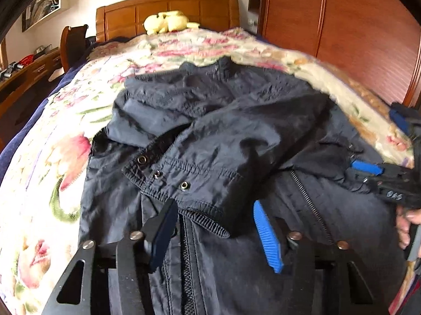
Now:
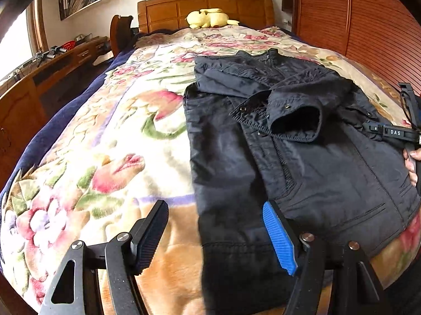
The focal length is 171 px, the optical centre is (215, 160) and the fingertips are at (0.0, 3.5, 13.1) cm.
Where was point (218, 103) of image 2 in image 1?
[123, 164]
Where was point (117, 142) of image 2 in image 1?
[32, 217]
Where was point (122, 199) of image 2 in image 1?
[39, 301]
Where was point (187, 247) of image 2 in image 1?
out of view
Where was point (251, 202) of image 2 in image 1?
out of view
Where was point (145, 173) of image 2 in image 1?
[50, 275]
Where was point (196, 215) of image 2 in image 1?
out of view
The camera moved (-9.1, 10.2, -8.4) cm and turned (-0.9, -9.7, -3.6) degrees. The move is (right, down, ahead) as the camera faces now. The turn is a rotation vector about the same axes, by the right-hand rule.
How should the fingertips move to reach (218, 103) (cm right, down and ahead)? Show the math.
Same point in image 1: (123, 164)
Lens distortion: too large to triangulate
Depth ≈ 30.0 cm
Right of the camera ≈ 0.5 cm
Down from the camera ≈ -10.4 cm
Offset = (right, down, depth) - fingertips = (0.5, -10.4, 30.0) - (0.0, 3.5, 13.1) = (0.5, -13.9, 16.9) cm
Would closing now pinch that exact spot? no
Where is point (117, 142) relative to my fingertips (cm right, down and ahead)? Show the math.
Same point in image 1: (32, 217)
Lens distortion: too large to triangulate
Depth ≈ 26.3 cm
Right of the camera ≈ -17.1 cm
Down from the camera ≈ -3.2 cm
Offset = (right, down, depth) - fingertips = (-17.1, -3.2, 26.3) - (0.0, 3.5, 13.1) = (-17.1, -6.7, 13.2) cm
Would closing now pinch that exact spot? no
